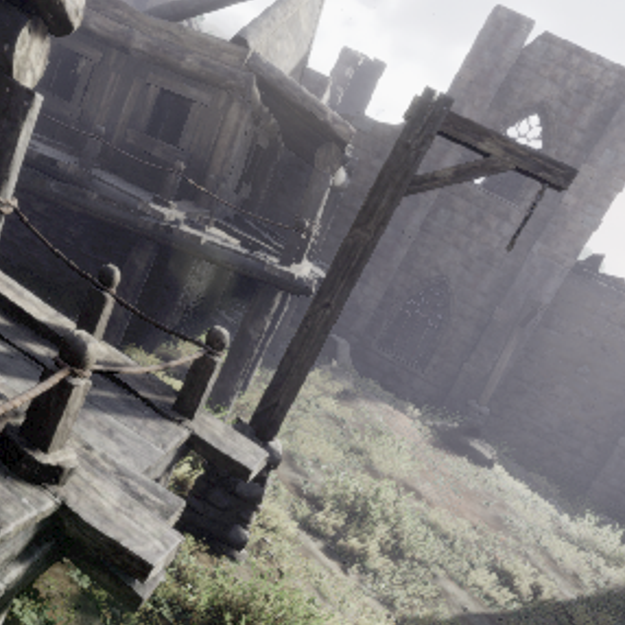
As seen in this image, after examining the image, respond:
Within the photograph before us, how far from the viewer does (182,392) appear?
223 inches

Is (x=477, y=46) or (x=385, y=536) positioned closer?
(x=385, y=536)

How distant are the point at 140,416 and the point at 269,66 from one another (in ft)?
32.0

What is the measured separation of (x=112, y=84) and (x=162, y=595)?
36.1 ft

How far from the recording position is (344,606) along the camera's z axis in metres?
7.56

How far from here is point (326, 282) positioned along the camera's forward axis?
684 centimetres

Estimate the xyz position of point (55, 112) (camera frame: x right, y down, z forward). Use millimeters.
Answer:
(-5159, -4005, 13482)

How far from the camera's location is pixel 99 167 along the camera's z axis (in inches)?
497

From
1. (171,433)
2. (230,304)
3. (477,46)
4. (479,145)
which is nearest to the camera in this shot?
(171,433)

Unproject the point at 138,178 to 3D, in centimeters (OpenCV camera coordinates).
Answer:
(-346, -264, 1351)

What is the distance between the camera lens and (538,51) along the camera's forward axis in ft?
78.8

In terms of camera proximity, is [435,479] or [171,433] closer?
[171,433]

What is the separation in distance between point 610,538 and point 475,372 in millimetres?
8980

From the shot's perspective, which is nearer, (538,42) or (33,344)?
(33,344)

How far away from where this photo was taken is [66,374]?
132 inches

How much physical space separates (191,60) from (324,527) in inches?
349

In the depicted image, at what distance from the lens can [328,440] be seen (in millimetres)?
14292

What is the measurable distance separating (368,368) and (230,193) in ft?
34.4

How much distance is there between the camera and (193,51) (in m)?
13.4

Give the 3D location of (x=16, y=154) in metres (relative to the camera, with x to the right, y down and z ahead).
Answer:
(-2.51, -1.34, 5.62)

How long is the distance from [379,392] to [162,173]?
9635mm

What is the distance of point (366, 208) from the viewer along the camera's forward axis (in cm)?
679

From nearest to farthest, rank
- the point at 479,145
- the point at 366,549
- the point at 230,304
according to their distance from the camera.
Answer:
the point at 479,145, the point at 366,549, the point at 230,304
